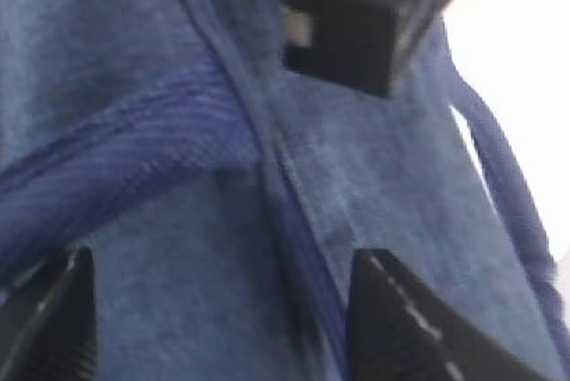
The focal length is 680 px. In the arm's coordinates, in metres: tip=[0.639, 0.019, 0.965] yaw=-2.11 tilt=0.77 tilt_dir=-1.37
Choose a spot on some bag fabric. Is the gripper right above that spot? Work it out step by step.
Bag fabric: pixel (184, 226)
Where the gripper would land: (200, 294)
Offset right in the picture ≈ -0.003 m
Offset up in the picture ≈ 0.012 m
Picture right, in the arm's axes = (cos(yaw), sin(yaw)) = (cos(-2.11), sin(-2.11)) = (-0.513, -0.858)
Picture up, in the arm's axes = (-sin(yaw), cos(yaw)) = (0.858, -0.513)
Move = offset right × picture right + offset up × picture up = -0.003 × (-0.513, -0.858) + 0.012 × (0.858, -0.513) = (0.012, -0.004) m
Goal = tip + move = (0.639, 0.019) + (0.012, -0.004) = (0.651, 0.015) m
Distance to move = √(0.012² + (-0.004)²) = 0.013 m
Lined up (within 0.02 m)? 0.013 < 0.02, so yes
